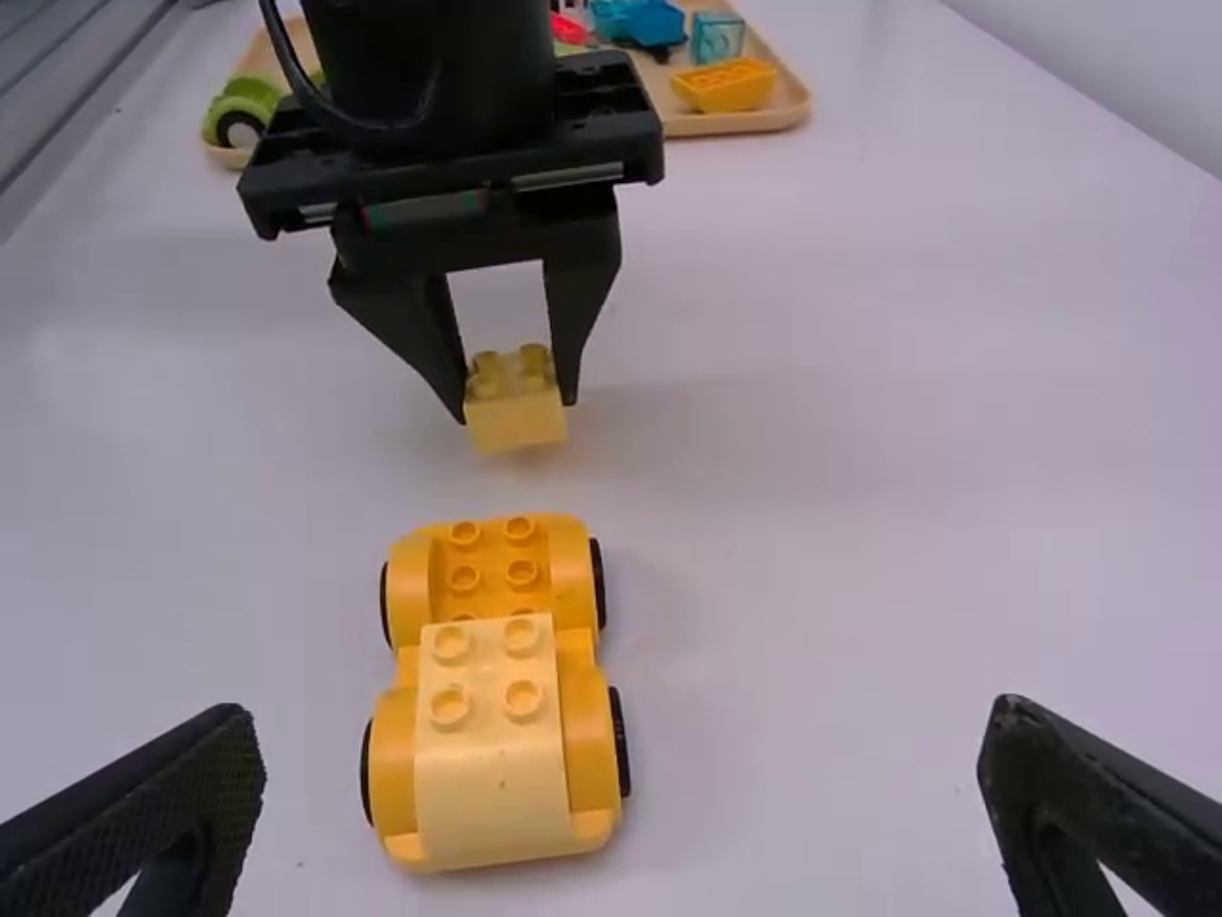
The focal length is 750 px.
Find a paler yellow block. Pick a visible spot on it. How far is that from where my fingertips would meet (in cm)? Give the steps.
Where the fingertips would meet: at (618, 742), depth ~ 9.5 cm
Paler yellow block: at (495, 774), depth ~ 16.0 cm
Forward = object depth - fingertip depth = 16.0 - 9.5 = 6.5 cm
Right of the fingertips ~ -2.6 cm
Down from the fingertips ~ 3.1 cm
Straight-line distance = sqrt(forward**2 + right**2 + down**2) = sqrt(6.5**2 + (-2.6)**2 + 3.1**2) = 7.7 cm
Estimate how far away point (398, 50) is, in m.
0.16
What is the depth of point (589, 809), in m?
0.17
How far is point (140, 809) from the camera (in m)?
0.07
